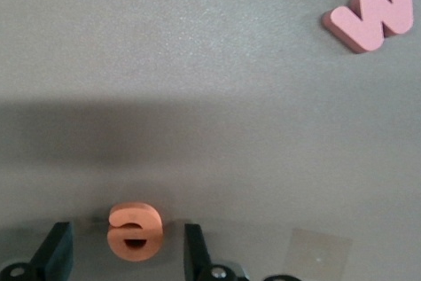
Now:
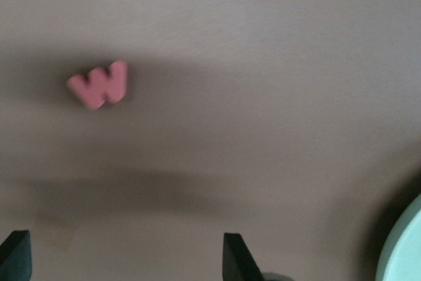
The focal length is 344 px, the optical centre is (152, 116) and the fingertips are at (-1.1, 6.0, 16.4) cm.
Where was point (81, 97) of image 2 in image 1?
[349, 35]
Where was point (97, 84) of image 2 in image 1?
[371, 14]
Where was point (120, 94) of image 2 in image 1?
[408, 22]
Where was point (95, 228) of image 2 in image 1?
[380, 236]
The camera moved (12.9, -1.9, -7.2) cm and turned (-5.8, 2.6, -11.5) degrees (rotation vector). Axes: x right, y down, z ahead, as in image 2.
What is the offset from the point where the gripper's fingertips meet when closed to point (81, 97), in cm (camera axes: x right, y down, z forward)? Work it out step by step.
Same point in image 1: (349, 35)
Lens distortion: small
With the camera's turn undone = (349, 35) rotated by (5.8, -2.6, 11.5) degrees = (349, 40)
Parallax in x = 349 - 81 = 268 px
Pixels from centre = 349 - 152 = 197 px
Depth = (focal length × move right - pixels from centre × move ahead) / parallax = (344 × 12.9 - 197 × (-7.2)) / 268 = (4437.6 - (-1418.4)) / 268 = 5856 / 268 = 21.9 cm
Right of the camera = (x - centre x) × depth / focal length = (81 - 152) × 21.9 / 344 = -4.5 cm
Down from the camera = (y - centre y) × depth / focal length = (97 - 116) × 21.9 / 344 = -1.2 cm
From the fingertips = (right, down, depth) - fingertips = (-4.5, -1.2, 21.9) - (-1.1, 6.0, 16.4) = (-3.4, -7.2, 5.5) cm
Between the fingers? no
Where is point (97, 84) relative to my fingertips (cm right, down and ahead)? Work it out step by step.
Same point in image 1: (371, 14)
Lens distortion: small
With the camera's turn undone = (371, 14) rotated by (5.8, -2.6, 11.5) degrees = (375, 24)
Parallax in x = 375 - 97 = 278 px
Pixels from centre = 375 - 152 = 223 px
Depth = (focal length × move right - pixels from centre × move ahead) / parallax = (344 × 12.9 - 223 × (-7.2)) / 278 = (4437.6 - (-1605.6)) / 278 = 6043.2 / 278 = 21.7 cm
Right of the camera = (x - centre x) × depth / focal length = (97 - 152) × 21.7 / 344 = -3.5 cm
Down from the camera = (y - centre y) × depth / focal length = (84 - 116) × 21.7 / 344 = -2.0 cm
From the fingertips = (right, down, depth) - fingertips = (-3.5, -2.0, 21.7) - (-1.1, 6.0, 16.4) = (-2.4, -8.0, 5.3) cm
Between the fingers? no
